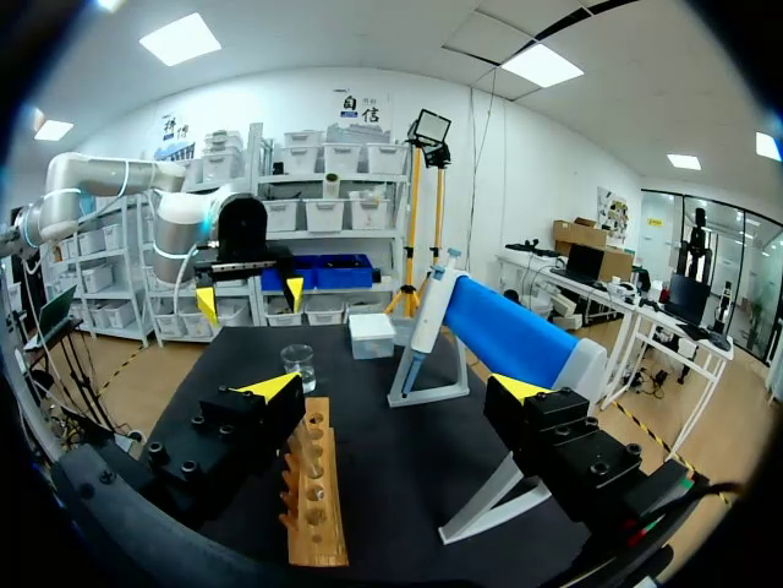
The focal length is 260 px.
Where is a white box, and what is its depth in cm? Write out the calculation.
Location: (371, 335)
Endpoints: (351, 337), (396, 335)
Size in the image = sqrt((396 - 351)^2 + (337 - 335)^2) = 45 px
True size: about 10.8 cm
Distance from the camera = focal length * true size / size in the image = 260 * 10.8 / 45 = 62.4 cm
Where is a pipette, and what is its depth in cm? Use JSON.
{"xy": [423, 322], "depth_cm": 33.8}
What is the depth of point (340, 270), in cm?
181.8
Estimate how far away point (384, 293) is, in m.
2.44
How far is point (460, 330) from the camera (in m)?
0.30
